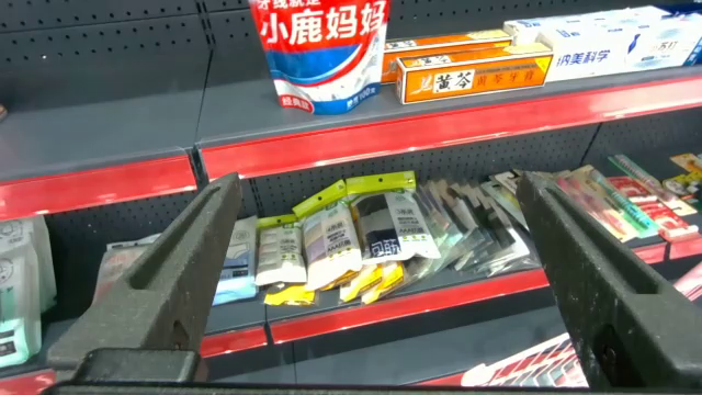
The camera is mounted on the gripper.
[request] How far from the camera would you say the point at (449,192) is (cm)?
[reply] The point at (449,192) sits about 83.1 centimetres away.
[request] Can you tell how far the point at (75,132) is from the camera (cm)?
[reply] The depth is 43.2 centimetres.
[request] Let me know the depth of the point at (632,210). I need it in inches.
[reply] Estimated at 32.2 inches.
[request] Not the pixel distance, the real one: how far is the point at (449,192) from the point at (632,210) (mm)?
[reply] Close to 421 millimetres.
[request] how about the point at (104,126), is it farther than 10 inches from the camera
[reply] yep
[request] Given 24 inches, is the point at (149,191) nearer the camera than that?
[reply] yep
